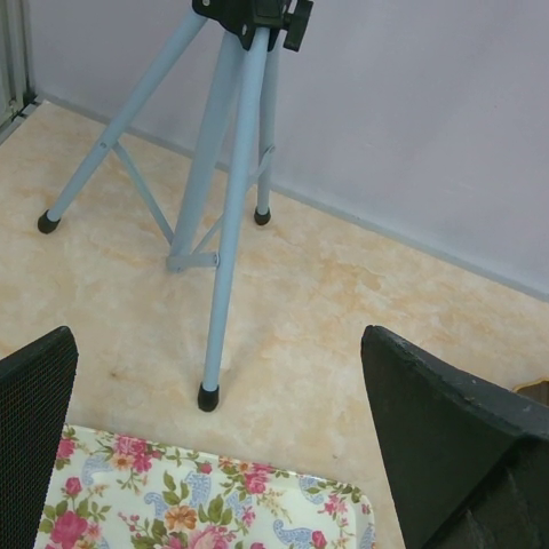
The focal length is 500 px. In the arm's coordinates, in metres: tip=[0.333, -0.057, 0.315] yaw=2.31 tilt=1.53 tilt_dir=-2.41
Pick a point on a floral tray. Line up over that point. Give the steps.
Floral tray: at (148, 494)
Going straight down, the gripper lands at: (122, 531)
Error right in the picture ≈ 0.017 m
Error up in the picture ≈ 0.028 m
Picture right, in the arm's axes = (cos(yaw), sin(yaw)) = (cos(2.31), sin(2.31)) = (-0.674, 0.739)
Picture up, in the arm's axes = (-sin(yaw), cos(yaw)) = (-0.739, -0.674)
Move = error right × picture right + error up × picture up = 0.017 × (-0.674, 0.739) + 0.028 × (-0.739, -0.674) = (-0.032, -0.006) m
New position = tip + move = (0.333, -0.057) + (-0.032, -0.006) = (0.301, -0.063) m
Length of the move = √((-0.032)² + (-0.006)²) = 0.033 m
Lined up before moving (within 0.02 m)? 0.033 ≥ 0.02, so no
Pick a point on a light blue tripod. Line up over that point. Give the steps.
Light blue tripod: at (255, 62)
Going straight down, the gripper lands at: (122, 531)
Error right in the picture ≈ 0.026 m
Error up in the picture ≈ 0.199 m
Picture right, in the arm's axes = (cos(yaw), sin(yaw)) = (cos(2.31), sin(2.31)) = (-0.674, 0.739)
Picture up, in the arm's axes = (-sin(yaw), cos(yaw)) = (-0.739, -0.674)
Move = error right × picture right + error up × picture up = 0.026 × (-0.674, 0.739) + 0.199 × (-0.739, -0.674) = (-0.165, -0.115) m
New position = tip + move = (0.333, -0.057) + (-0.165, -0.115) = (0.168, -0.172) m
Length of the move = √((-0.165)² + (-0.115)²) = 0.201 m
Lined up before moving (within 0.02 m)? 0.201 ≥ 0.02, so no
